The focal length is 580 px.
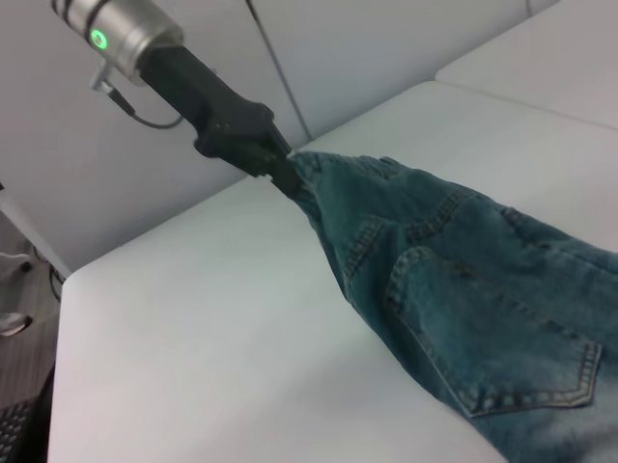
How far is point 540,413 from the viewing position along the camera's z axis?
34.4 centimetres

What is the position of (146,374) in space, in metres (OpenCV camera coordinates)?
(-0.156, 0.131, 0.544)

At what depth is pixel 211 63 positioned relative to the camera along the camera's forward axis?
771 mm

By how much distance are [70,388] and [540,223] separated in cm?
46.3

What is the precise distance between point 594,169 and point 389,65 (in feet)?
1.345

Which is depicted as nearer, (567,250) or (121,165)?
(567,250)

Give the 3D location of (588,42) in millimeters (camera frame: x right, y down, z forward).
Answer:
(345, -241, 747)

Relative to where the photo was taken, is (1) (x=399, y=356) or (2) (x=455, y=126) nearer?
(1) (x=399, y=356)

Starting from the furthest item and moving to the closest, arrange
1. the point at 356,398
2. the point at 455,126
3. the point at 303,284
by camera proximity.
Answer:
the point at 455,126 > the point at 303,284 > the point at 356,398

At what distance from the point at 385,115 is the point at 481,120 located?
0.171 meters

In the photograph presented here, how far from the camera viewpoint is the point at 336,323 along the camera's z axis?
1.610 feet

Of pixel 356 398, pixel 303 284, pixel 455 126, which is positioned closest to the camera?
pixel 356 398

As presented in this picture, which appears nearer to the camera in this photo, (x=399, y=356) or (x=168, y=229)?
(x=399, y=356)

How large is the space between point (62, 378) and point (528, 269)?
0.462 m

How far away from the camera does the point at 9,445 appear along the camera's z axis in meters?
0.827

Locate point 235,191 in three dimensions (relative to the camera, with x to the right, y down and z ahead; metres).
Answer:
(-0.114, -0.059, 0.826)

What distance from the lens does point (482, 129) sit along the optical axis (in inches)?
26.48

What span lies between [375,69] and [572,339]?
1.863ft

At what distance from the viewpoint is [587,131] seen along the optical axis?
575mm

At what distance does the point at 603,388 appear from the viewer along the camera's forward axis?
34.3cm

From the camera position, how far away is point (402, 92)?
882 millimetres

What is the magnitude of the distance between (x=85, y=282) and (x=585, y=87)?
65.6cm

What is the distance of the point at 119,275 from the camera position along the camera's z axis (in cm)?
75.0
